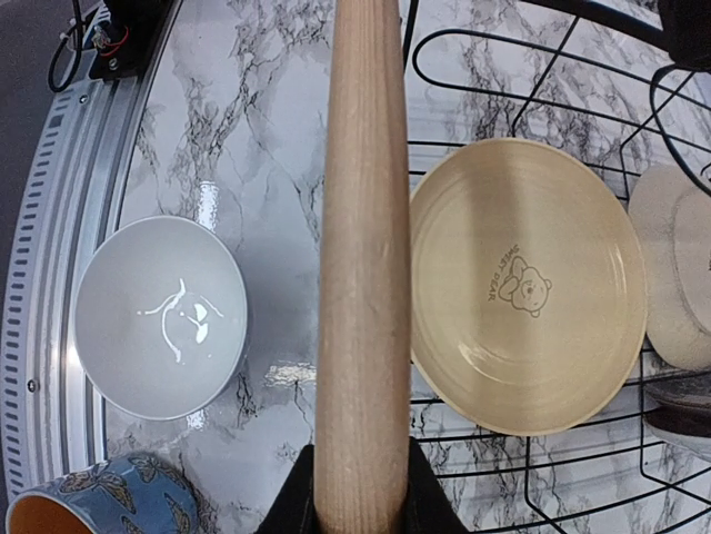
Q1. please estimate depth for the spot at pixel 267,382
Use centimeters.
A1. 25.2 cm

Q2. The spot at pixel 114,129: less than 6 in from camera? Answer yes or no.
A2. No

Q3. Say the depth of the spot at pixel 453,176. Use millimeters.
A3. 258 mm

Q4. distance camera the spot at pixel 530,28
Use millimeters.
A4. 344 mm

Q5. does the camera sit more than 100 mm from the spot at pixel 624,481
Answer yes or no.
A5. Yes

